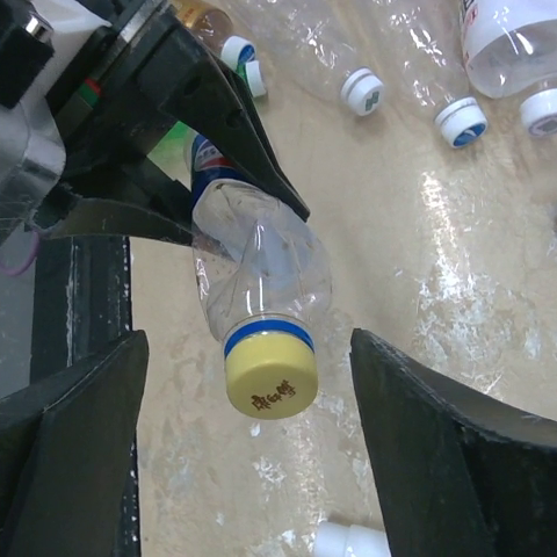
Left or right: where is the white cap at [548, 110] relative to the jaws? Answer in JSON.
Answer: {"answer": "right"}
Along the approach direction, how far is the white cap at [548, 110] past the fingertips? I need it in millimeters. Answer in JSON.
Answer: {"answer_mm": 190}
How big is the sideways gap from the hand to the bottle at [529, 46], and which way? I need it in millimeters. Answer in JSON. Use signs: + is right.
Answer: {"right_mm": 188}
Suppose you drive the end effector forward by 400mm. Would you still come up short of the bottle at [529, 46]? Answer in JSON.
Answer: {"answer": false}
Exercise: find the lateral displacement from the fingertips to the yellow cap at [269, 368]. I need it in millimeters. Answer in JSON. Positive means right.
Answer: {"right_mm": 7}
